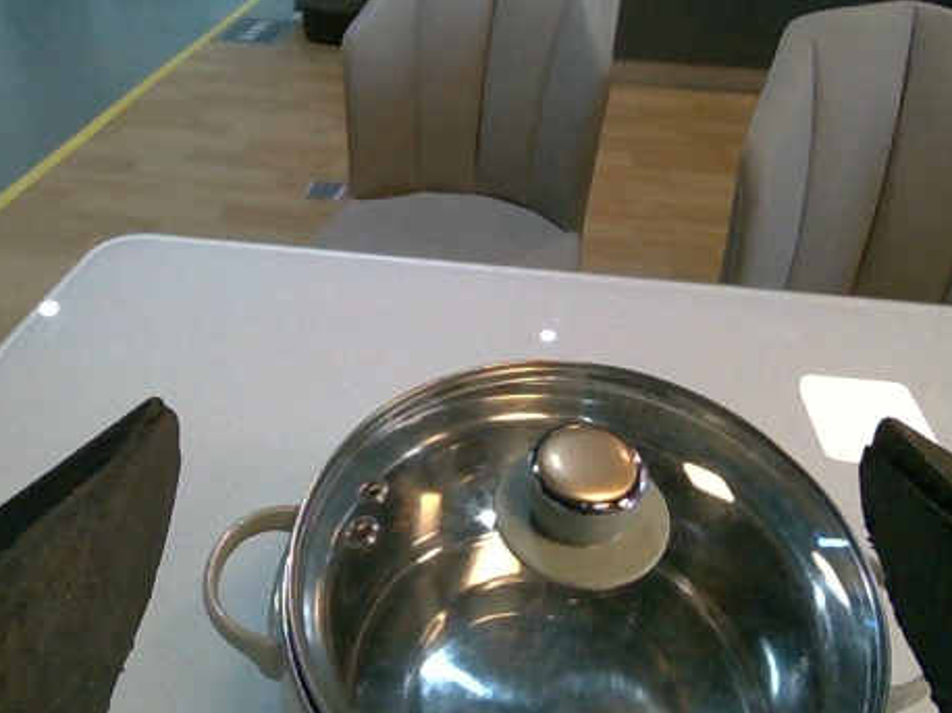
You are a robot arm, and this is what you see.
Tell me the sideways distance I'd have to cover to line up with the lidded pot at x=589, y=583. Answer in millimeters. right: 50 mm
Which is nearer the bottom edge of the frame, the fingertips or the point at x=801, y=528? the point at x=801, y=528
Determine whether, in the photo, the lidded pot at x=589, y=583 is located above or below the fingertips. below
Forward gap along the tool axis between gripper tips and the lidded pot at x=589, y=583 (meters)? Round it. 0.14 m
